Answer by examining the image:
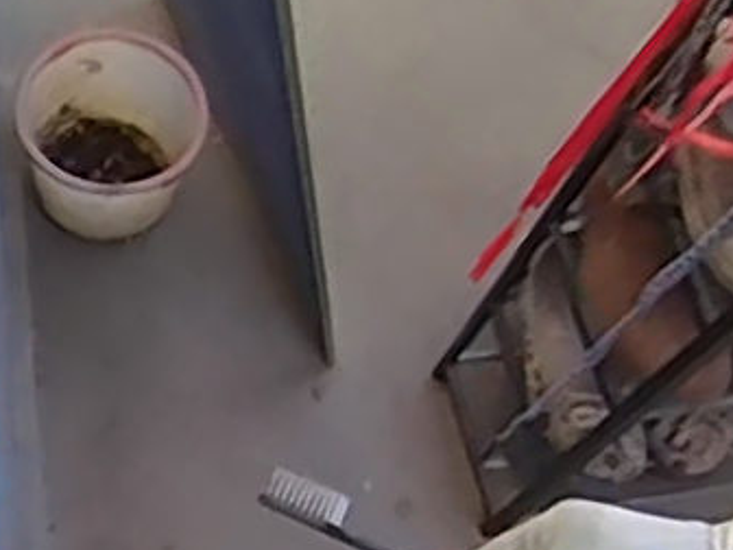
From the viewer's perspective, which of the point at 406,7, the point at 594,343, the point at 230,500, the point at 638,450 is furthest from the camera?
the point at 406,7

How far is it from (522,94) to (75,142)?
694 millimetres

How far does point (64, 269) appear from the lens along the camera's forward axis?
54.27 inches

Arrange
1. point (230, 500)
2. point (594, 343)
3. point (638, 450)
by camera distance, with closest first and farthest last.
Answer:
1. point (594, 343)
2. point (638, 450)
3. point (230, 500)

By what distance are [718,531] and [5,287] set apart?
967 mm

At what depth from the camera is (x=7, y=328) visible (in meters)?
1.31

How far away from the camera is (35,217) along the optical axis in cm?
140.5

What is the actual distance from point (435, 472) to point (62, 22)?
2.254 feet

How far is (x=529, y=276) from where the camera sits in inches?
49.31

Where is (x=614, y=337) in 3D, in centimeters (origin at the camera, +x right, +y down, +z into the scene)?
(18.1, 4.7, 106.0)

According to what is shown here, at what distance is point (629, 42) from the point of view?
1.66 metres

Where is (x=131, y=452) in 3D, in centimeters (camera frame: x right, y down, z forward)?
(-24.8, 18.9, 135.9)

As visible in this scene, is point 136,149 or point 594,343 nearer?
point 594,343

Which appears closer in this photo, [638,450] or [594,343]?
[594,343]

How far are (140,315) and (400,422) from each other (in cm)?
30.8

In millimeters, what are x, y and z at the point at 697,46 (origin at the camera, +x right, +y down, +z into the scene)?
(206, -149, 904)

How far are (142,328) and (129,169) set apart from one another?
0.661 ft

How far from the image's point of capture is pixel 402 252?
57.33 inches

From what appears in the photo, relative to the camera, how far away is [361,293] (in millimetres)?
1434

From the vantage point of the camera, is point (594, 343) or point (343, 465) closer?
point (594, 343)

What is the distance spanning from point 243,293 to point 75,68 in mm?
322

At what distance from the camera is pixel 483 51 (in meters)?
1.88

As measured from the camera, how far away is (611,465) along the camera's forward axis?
1255mm
